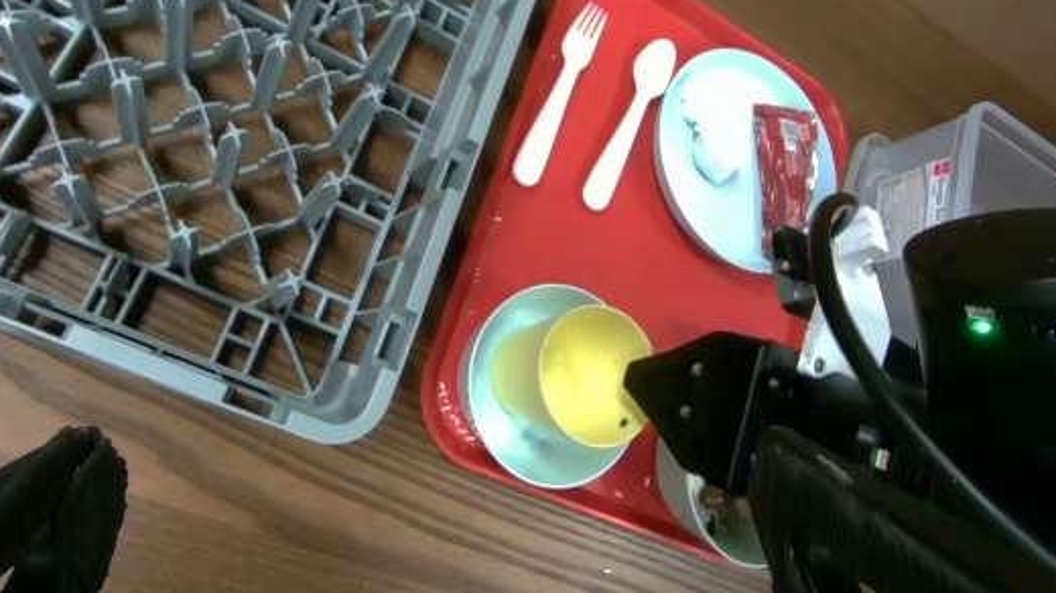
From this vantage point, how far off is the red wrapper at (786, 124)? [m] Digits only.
0.544

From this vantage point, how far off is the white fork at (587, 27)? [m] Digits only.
0.500

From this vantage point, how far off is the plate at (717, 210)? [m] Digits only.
0.516

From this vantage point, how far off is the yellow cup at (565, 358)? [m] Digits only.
0.350

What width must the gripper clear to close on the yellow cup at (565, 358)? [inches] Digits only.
2.8

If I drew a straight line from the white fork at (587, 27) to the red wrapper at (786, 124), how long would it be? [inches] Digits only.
7.6

